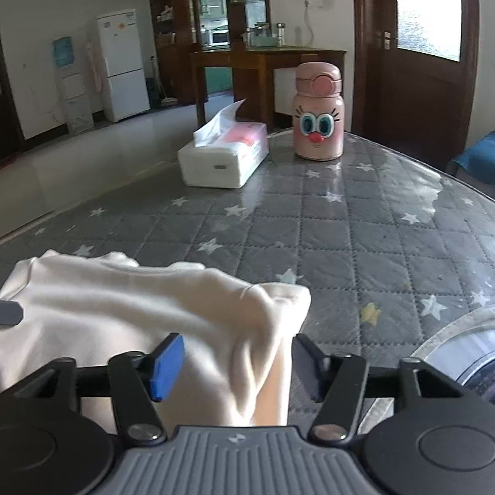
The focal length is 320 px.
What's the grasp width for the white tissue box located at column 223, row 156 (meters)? roughly 0.091 meters
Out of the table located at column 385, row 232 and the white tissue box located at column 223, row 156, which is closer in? the table
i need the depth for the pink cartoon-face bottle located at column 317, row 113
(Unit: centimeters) roughly 41.3 centimeters
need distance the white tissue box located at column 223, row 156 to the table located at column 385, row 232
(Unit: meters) roughly 0.213 meters
